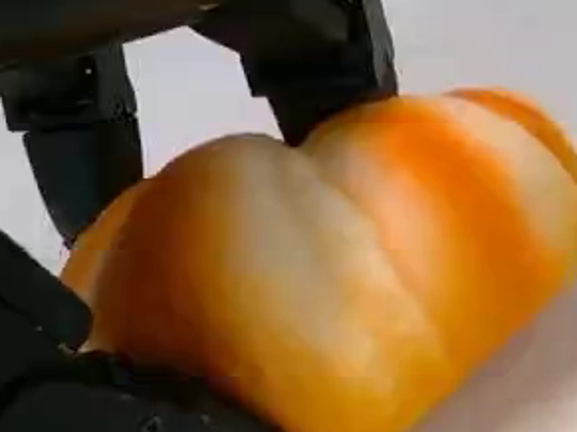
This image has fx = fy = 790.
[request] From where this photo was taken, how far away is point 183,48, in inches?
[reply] I'd say 14.7 in.
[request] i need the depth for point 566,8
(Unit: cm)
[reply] That's 27.6 cm.
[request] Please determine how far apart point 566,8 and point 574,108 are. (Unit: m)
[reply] Best guess: 0.067 m.
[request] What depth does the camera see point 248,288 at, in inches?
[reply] It's roughly 4.4 in from the lens.
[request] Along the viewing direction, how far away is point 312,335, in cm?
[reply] 11.2 cm, roughly.
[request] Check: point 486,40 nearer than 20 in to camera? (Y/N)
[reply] Y
